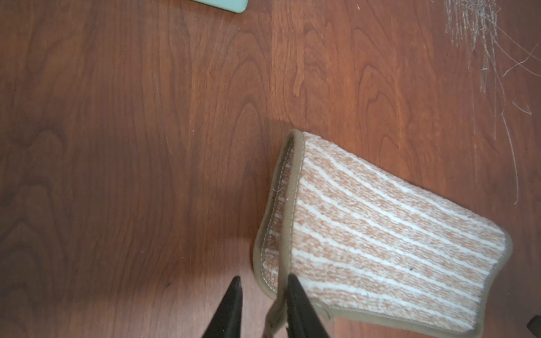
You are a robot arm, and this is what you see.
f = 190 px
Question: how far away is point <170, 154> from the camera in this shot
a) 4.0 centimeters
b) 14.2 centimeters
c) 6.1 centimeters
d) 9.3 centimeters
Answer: b

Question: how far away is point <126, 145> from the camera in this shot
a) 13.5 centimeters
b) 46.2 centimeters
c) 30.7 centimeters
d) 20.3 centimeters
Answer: a

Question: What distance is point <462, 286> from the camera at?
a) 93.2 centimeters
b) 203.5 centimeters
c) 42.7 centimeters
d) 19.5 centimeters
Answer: d

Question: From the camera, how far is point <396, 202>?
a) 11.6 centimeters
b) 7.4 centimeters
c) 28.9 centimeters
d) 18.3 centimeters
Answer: d

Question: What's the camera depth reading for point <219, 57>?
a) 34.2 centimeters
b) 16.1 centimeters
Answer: b

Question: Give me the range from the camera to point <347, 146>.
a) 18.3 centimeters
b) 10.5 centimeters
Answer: a

